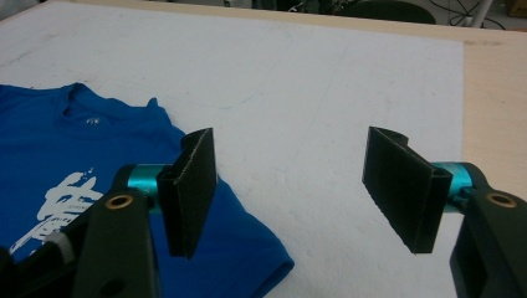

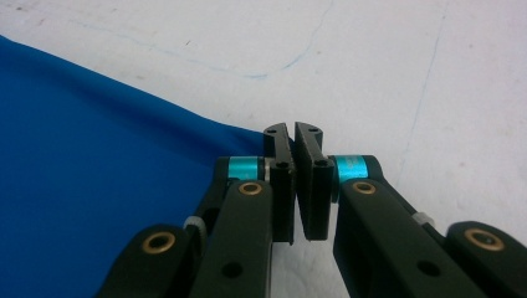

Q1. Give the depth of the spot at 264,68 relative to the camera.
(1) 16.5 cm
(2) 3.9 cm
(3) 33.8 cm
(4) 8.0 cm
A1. 1

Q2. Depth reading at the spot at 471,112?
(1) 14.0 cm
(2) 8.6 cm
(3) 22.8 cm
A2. 1

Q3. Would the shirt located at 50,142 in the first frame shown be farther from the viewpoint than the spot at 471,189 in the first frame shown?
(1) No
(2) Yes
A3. 2

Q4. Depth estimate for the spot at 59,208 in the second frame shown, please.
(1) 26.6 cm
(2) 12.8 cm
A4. 2

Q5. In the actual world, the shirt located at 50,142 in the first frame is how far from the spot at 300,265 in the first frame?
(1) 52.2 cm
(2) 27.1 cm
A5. 2

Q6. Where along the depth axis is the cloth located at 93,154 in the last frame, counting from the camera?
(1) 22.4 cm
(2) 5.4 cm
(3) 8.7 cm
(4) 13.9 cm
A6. 4

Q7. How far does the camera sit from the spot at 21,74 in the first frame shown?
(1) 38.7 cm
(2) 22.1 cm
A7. 1

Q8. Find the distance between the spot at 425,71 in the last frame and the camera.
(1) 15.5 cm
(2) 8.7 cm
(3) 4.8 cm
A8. 1

